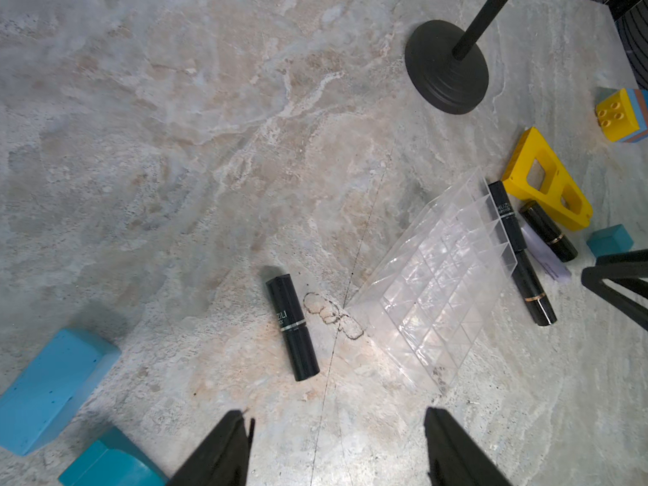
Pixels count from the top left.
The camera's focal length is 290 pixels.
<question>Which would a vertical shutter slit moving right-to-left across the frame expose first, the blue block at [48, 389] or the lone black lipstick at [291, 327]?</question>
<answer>The lone black lipstick.</answer>
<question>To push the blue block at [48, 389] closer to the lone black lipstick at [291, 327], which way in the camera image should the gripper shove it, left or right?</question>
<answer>Right.</answer>
